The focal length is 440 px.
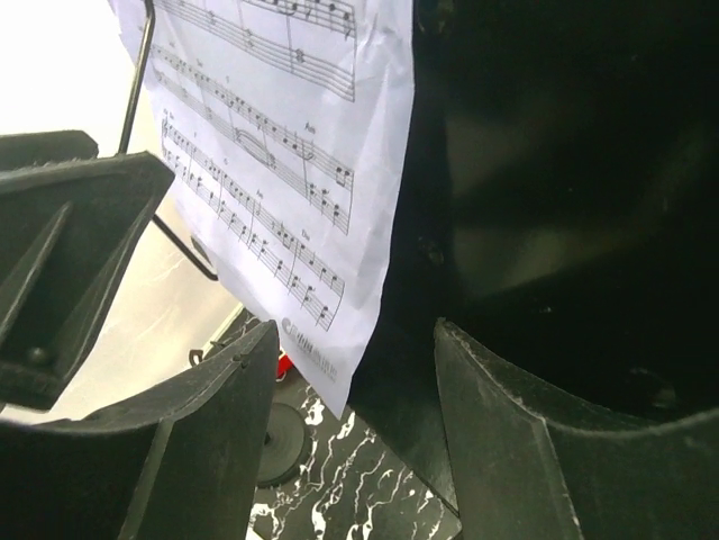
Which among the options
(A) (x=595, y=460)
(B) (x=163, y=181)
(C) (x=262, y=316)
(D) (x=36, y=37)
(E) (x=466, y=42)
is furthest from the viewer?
(D) (x=36, y=37)

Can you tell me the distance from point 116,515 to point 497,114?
0.309 feet

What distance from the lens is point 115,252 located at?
0.148 m

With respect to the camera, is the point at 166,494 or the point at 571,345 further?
the point at 571,345

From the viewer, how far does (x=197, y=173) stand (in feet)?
0.729

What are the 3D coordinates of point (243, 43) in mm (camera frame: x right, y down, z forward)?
(-38, -75, 142)

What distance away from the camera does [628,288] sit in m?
0.088

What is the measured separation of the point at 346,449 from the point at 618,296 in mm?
563

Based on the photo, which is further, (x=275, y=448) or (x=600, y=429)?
(x=275, y=448)

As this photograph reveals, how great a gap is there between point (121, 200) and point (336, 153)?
0.075 meters

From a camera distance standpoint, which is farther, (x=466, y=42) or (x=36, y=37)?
(x=36, y=37)

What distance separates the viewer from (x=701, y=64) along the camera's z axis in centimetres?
6.2

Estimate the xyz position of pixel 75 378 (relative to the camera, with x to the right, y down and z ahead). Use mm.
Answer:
(-406, 148, 622)

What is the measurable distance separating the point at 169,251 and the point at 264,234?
1.899 ft

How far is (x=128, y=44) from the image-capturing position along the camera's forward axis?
0.218 metres

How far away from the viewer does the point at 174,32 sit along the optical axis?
177 mm

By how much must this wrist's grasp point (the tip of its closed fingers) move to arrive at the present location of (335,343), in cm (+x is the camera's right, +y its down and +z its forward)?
(-0.8, 0.6, 1.3)

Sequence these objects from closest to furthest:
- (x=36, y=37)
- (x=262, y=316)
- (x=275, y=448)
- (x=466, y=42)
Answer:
1. (x=466, y=42)
2. (x=262, y=316)
3. (x=36, y=37)
4. (x=275, y=448)

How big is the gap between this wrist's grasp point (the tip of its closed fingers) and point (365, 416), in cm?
3.4

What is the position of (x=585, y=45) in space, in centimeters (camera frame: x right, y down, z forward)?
(3.7, -3.8, 7.2)

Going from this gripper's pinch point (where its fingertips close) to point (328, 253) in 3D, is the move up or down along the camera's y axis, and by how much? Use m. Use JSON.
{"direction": "up", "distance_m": 0.027}

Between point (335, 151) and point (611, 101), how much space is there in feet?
0.247

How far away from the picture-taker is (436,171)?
111mm

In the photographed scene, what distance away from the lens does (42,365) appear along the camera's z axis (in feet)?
0.423

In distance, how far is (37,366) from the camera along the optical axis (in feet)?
0.418

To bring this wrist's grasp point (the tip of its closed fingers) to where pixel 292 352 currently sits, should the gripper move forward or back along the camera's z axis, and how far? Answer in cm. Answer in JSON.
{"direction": "forward", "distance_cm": 3.3}

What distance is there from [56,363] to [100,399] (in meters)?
0.631
